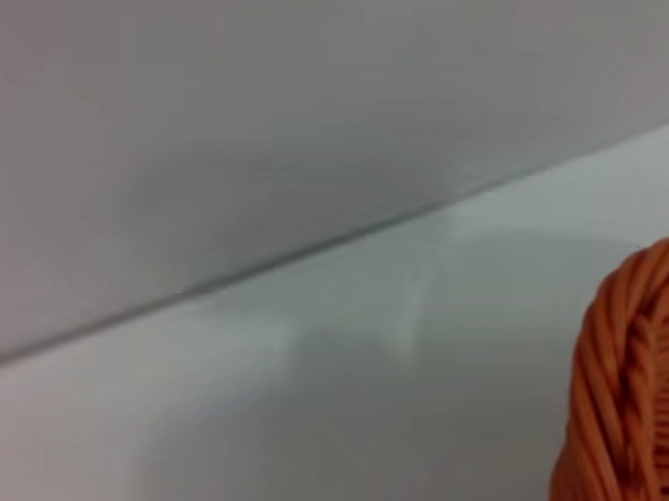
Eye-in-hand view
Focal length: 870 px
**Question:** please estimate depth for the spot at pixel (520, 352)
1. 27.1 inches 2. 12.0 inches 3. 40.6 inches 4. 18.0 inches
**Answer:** 2

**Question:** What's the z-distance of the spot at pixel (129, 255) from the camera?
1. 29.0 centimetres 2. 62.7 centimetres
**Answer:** 1

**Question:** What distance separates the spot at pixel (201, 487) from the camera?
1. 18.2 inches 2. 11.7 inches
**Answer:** 2

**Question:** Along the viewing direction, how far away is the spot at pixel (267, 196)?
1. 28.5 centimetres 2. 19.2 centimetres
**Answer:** 1

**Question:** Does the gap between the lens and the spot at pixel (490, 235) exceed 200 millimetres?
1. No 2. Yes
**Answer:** 2

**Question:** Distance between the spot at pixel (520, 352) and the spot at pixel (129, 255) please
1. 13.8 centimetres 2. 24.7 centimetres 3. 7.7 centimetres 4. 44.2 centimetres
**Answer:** 1

